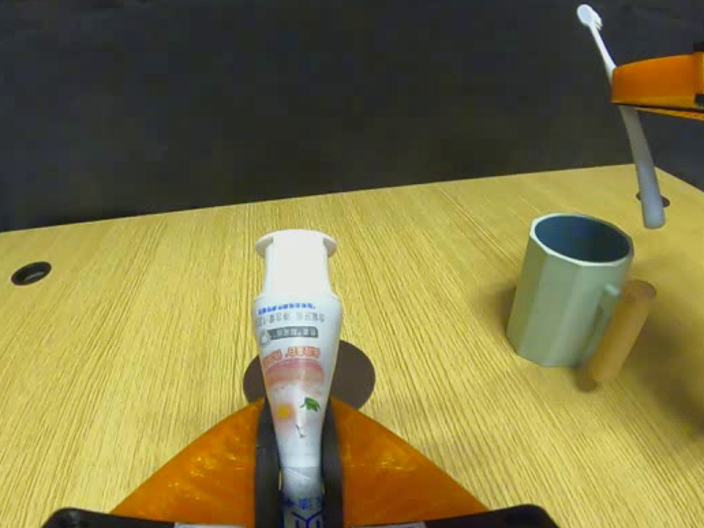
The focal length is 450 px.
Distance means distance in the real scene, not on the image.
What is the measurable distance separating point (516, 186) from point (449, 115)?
0.161m

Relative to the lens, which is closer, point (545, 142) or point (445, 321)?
point (445, 321)

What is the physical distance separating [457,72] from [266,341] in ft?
1.735

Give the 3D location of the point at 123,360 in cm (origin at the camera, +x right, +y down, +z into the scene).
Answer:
(-19.4, 10.0, 33.2)

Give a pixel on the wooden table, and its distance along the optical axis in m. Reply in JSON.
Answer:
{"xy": [81, 381], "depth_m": 0.306}

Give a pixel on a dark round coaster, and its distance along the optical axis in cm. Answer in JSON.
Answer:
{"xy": [359, 374], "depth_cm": 32.6}

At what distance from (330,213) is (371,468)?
48.6 centimetres

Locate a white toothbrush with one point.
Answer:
[637,148]

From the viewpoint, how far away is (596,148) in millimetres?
655

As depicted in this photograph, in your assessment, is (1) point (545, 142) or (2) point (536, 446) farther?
(1) point (545, 142)

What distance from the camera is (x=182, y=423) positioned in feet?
0.916

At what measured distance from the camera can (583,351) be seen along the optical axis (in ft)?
0.984

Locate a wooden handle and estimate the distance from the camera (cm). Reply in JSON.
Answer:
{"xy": [617, 334], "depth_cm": 24.7}

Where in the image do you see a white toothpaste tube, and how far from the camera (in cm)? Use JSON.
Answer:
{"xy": [295, 337], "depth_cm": 13.9}

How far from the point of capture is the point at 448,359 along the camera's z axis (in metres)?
0.335

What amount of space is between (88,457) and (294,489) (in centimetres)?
23.6

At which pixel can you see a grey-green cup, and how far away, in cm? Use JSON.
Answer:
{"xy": [565, 294], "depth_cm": 27.6}

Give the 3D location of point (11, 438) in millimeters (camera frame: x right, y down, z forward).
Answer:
(-259, 168, 240)

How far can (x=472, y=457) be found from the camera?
25.3 cm

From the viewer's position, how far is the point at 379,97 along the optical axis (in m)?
0.535

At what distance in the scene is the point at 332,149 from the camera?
0.577 metres

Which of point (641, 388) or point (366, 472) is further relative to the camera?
point (641, 388)

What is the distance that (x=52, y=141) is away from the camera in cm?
47.6
